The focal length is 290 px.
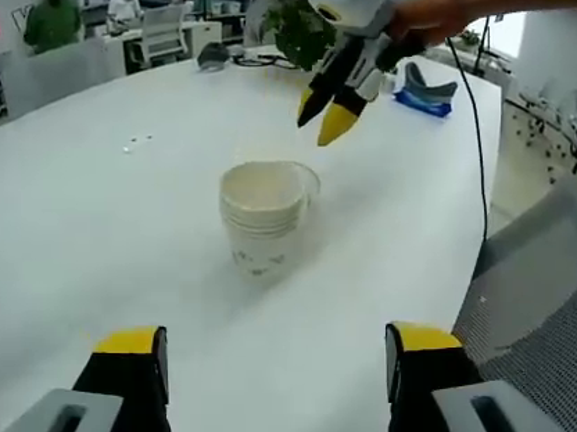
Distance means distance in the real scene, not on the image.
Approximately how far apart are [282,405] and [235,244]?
0.155 m

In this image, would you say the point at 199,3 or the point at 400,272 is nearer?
the point at 400,272

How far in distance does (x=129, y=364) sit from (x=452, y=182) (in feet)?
1.792

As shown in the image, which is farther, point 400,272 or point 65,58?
point 65,58

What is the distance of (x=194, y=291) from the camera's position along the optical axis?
29.0 cm

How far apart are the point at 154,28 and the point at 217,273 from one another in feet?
9.288

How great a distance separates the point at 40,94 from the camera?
663 mm

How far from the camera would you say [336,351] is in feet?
0.831

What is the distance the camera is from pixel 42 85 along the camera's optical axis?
2.156 feet

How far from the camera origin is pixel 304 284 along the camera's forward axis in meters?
0.309

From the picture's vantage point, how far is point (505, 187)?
1.995 metres

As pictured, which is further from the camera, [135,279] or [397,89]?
[397,89]

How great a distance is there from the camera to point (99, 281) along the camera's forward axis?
0.279 m

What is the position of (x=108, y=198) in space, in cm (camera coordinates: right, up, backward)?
(-27.1, 2.2, -38.2)

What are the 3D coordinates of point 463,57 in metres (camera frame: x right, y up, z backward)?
(2.078, 1.783, -2.580)

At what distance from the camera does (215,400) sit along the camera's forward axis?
20.9 cm

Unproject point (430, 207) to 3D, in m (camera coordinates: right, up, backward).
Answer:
(0.223, 0.011, -0.421)

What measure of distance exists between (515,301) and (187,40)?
3200 mm

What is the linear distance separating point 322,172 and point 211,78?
594mm

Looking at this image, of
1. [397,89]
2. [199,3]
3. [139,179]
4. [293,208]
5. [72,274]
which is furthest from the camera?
[199,3]

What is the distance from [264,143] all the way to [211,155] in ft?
0.338

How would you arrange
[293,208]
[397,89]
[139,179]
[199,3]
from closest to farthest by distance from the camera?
1. [293,208]
2. [139,179]
3. [397,89]
4. [199,3]

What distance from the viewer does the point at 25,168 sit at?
0.426 m
